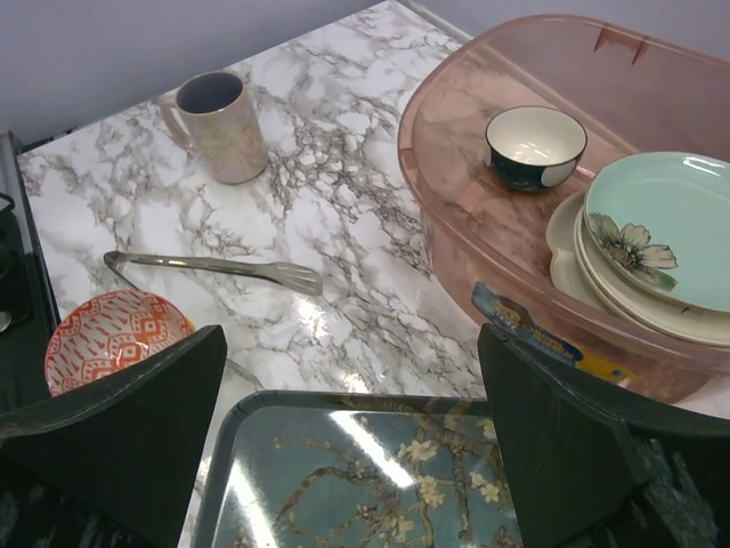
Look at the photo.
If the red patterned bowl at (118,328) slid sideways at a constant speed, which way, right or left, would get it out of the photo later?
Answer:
right
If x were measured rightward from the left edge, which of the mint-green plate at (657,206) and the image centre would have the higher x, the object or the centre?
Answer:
the object
